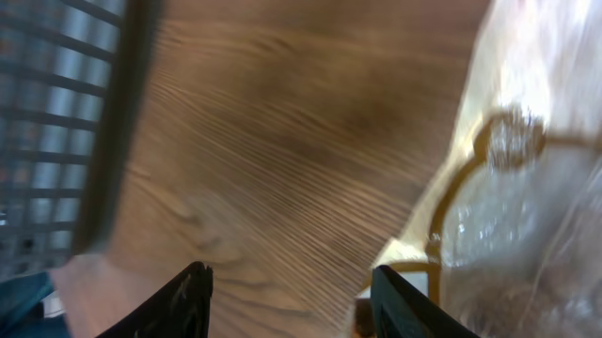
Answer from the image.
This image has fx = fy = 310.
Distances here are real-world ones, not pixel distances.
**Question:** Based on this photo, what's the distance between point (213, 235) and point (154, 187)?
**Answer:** 108 mm

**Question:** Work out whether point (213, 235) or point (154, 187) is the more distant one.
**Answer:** Point (154, 187)

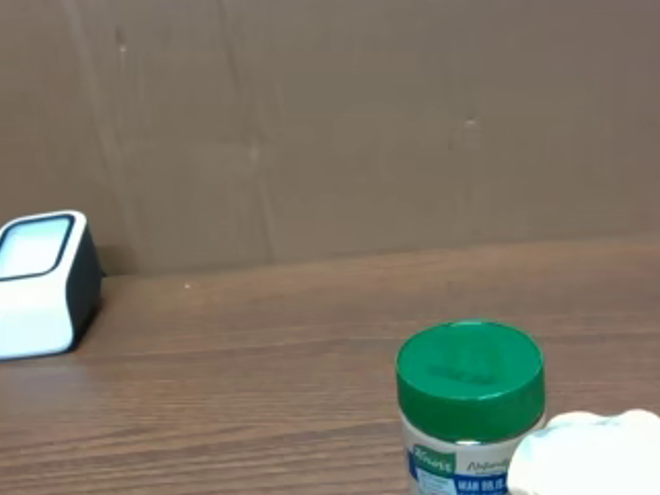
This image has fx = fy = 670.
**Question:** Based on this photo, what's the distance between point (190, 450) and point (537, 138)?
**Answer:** 386 mm

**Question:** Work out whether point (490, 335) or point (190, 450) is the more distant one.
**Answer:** Point (190, 450)

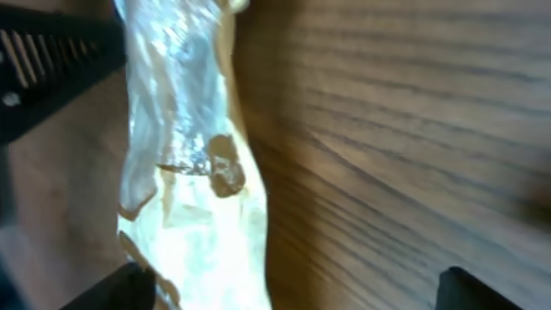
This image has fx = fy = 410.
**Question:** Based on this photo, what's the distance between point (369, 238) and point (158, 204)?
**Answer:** 85 mm

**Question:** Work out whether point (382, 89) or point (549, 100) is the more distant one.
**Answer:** Point (382, 89)

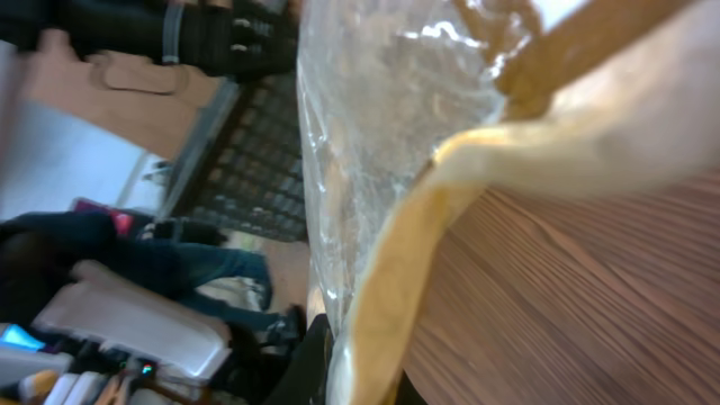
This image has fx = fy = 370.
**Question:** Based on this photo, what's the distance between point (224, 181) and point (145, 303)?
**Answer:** 236 mm

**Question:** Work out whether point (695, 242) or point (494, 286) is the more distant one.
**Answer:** Point (494, 286)

